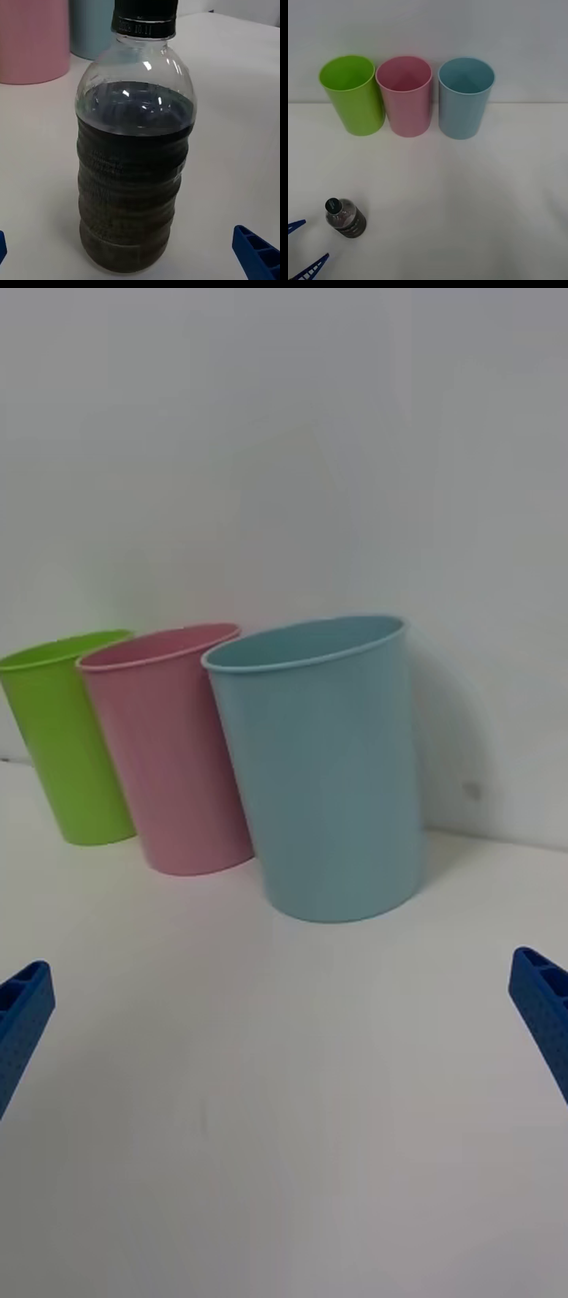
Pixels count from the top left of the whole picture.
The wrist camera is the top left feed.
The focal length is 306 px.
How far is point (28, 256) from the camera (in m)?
0.229
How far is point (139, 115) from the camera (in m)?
0.148
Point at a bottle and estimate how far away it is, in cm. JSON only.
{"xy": [134, 135], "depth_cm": 15.1}
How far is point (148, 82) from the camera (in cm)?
14.9
